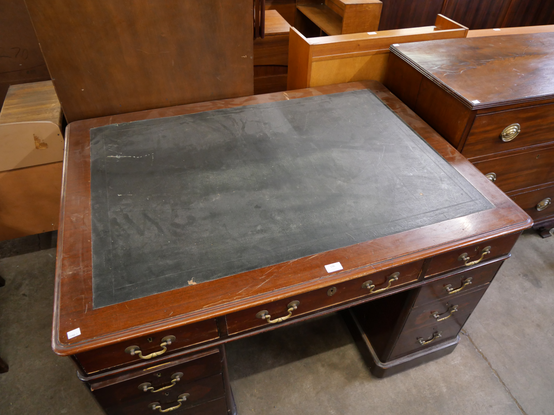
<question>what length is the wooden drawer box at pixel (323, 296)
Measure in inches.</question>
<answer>22in</answer>
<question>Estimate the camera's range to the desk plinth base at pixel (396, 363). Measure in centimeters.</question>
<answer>191cm</answer>
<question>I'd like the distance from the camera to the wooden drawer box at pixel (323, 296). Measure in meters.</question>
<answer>1.39m</answer>
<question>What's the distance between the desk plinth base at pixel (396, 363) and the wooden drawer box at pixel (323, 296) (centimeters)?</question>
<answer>70cm</answer>
